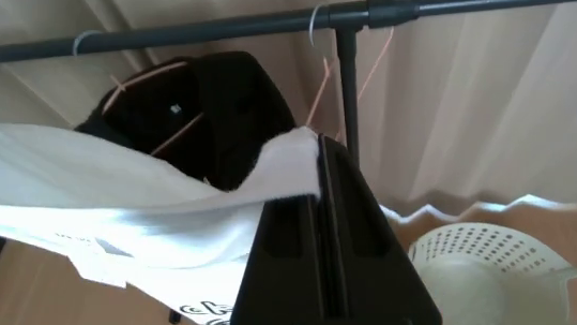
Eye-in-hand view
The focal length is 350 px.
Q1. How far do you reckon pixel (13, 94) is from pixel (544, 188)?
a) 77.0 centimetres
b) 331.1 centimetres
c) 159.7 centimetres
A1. c)

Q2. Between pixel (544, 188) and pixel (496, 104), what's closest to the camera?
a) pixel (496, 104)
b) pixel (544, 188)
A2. a)

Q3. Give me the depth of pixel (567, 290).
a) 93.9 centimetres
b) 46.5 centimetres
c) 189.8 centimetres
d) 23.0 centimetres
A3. a)

